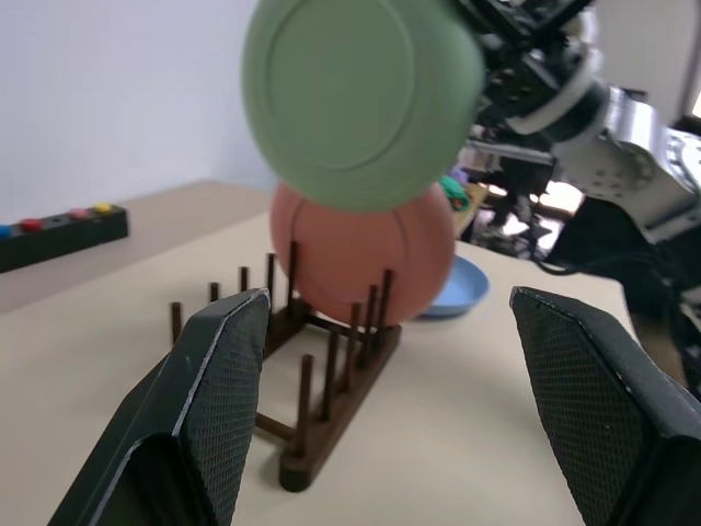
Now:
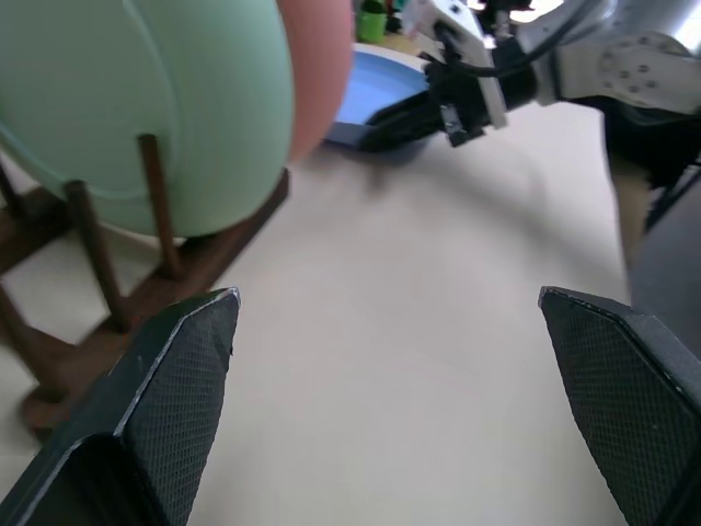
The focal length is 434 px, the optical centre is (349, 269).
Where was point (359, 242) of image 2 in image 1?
[453, 371]
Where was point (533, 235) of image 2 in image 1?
hidden
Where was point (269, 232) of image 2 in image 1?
[390, 363]
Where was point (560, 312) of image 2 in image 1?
on the gripper
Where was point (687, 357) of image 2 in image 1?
on the gripper
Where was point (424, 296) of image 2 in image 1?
[506, 408]
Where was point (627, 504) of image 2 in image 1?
on the gripper
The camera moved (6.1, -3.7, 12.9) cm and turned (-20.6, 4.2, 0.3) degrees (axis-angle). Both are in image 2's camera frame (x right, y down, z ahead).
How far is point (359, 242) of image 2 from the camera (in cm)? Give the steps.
Same point in image 1: (453, 371)
Lens distortion: small
With the camera's turn undone = (453, 371) rotated by (20.6, -4.2, -0.3) degrees = (418, 212)
Parallax in x = 418 - 359 = 59 px
Pixels from centre = 418 - 349 = 69 px
Depth = (focal length * move right - pixels from centre * move ahead) / parallax = (434 * 6.1 - 69 * 12.9) / 59 = (2647.4 - 890.1) / 59 = 1757.3 / 59 = 29.8 cm
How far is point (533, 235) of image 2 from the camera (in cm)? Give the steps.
Same point in image 1: hidden, so can't triangulate
Depth by eye ~ 33.8 cm
